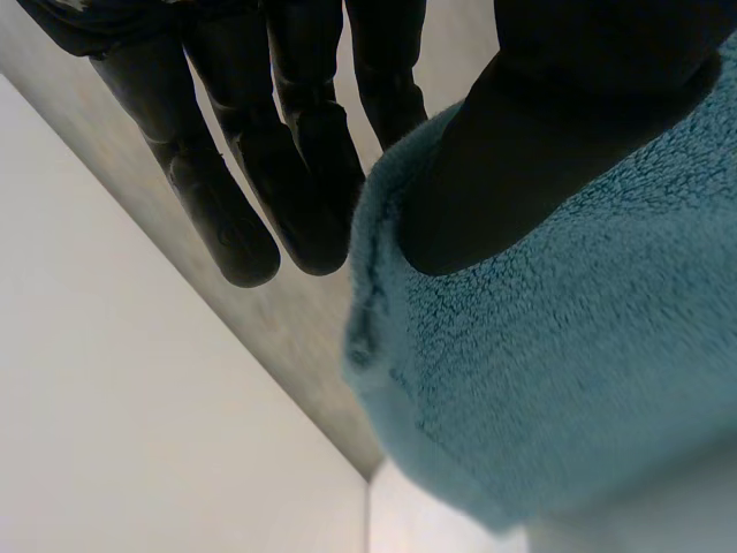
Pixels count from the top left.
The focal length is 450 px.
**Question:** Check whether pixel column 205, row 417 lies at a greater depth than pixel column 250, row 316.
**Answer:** nope

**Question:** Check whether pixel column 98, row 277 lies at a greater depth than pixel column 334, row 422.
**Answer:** nope

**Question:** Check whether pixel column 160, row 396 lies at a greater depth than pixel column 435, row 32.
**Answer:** nope

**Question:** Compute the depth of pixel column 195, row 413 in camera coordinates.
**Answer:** 21.5 in

